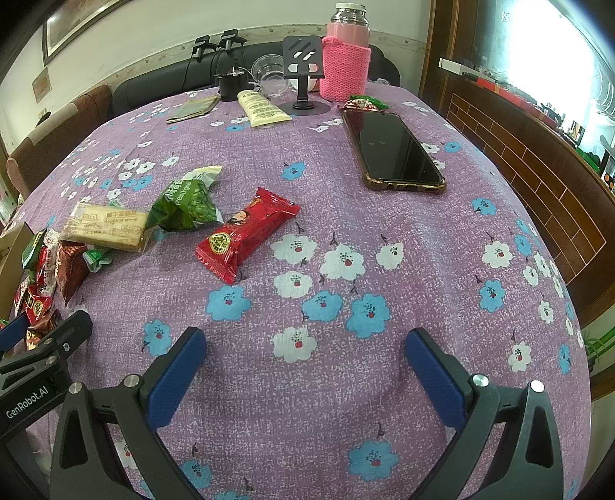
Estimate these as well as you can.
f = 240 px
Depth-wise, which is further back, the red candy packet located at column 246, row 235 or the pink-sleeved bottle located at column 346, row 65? the pink-sleeved bottle
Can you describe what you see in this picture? A gripper is held over a table with a purple floral cloth, on which there are wrapped sweets, a smartphone, a stand and a pink-covered bottle.
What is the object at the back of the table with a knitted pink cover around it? A bottle or flask.
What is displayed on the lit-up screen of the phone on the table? Nothing; the phone's screen is dark.
